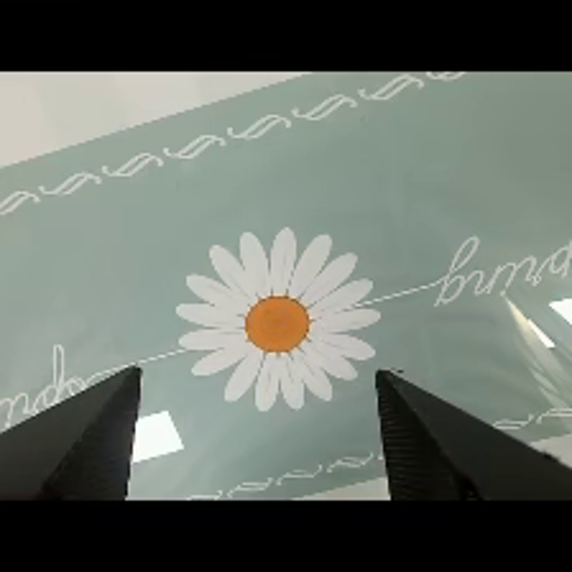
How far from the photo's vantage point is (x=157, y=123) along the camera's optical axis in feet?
1.035

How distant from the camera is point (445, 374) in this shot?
381 mm

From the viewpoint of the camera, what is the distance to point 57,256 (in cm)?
34.2

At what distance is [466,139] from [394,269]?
0.080 m

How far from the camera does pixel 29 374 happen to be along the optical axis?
37.1 centimetres

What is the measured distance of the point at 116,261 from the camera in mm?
344

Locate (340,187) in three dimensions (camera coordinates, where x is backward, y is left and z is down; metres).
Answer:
(-0.332, -0.041, -0.059)

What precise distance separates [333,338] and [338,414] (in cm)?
5.5

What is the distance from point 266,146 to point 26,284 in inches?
6.15

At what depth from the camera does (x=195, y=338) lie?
1.197 ft

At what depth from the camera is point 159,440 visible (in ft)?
1.291

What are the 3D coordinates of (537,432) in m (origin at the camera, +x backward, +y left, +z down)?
(-0.402, -0.178, 0.090)

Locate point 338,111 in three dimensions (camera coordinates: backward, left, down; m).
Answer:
(-0.316, -0.037, -0.095)

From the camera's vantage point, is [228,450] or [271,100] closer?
[271,100]

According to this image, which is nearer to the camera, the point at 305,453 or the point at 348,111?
the point at 348,111

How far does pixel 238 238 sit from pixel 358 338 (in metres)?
0.095

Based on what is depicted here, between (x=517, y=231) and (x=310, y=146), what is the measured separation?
5.02 inches

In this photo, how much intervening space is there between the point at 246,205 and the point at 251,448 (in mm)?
162

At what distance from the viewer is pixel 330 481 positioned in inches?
16.19

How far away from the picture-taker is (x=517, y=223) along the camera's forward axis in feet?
1.128
